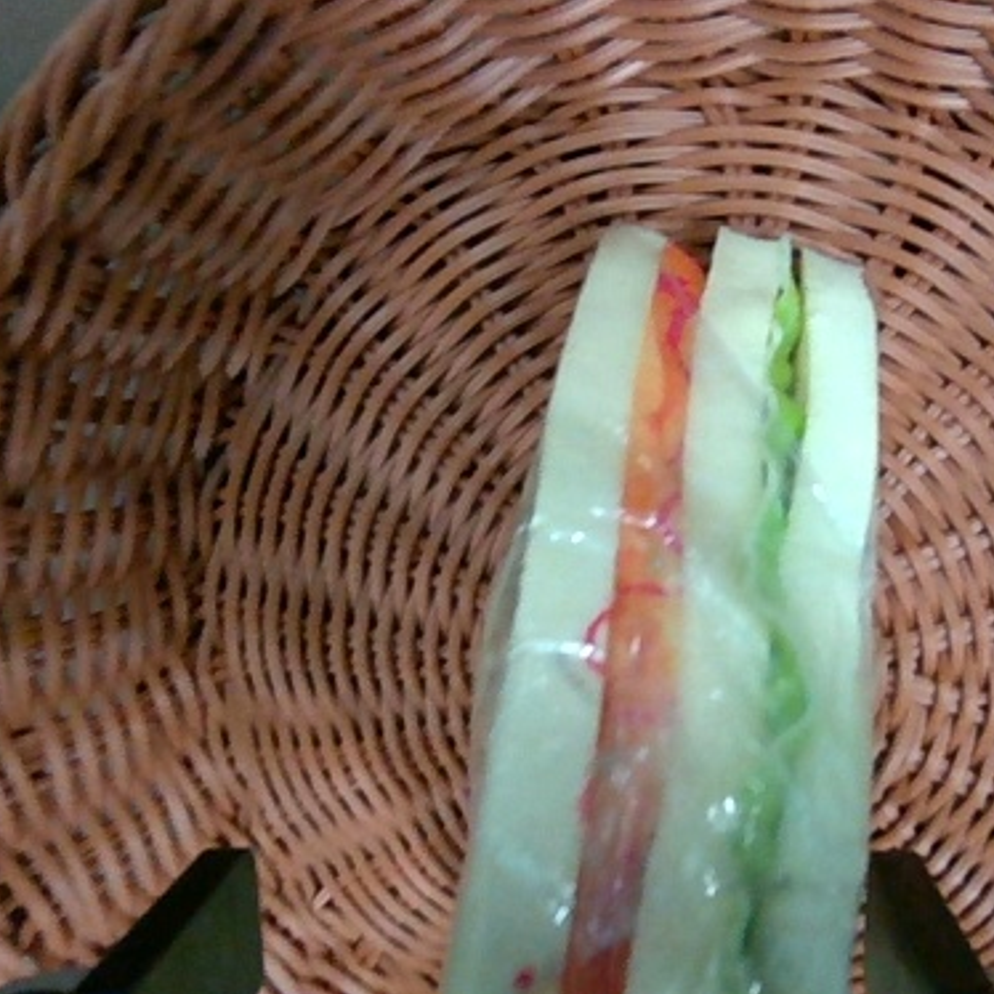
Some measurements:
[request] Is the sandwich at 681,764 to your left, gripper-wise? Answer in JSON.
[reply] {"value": false}
